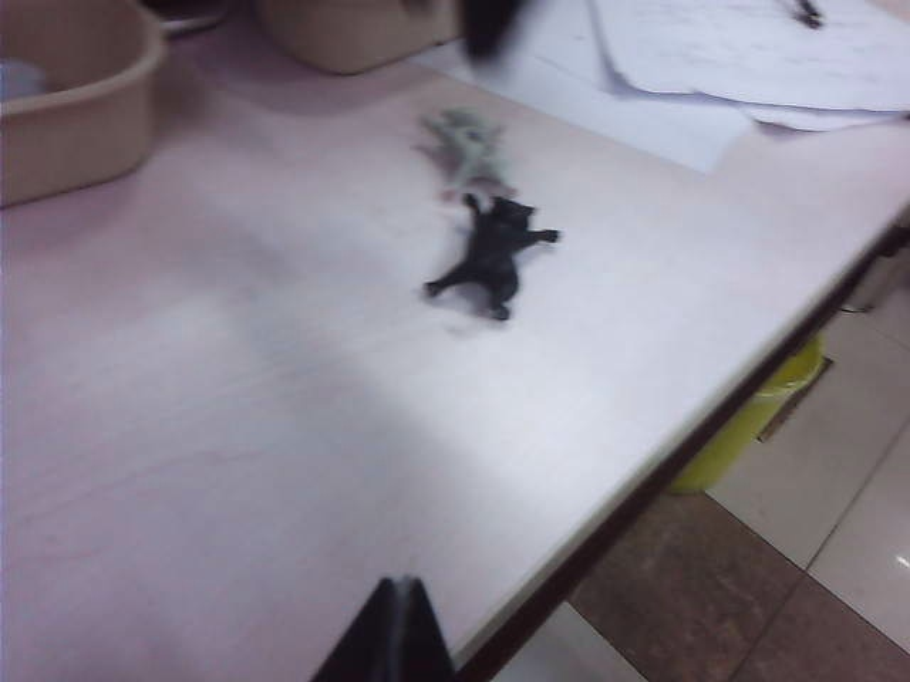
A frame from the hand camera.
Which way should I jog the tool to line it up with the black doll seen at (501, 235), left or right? right
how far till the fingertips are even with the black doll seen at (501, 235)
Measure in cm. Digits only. 17.6
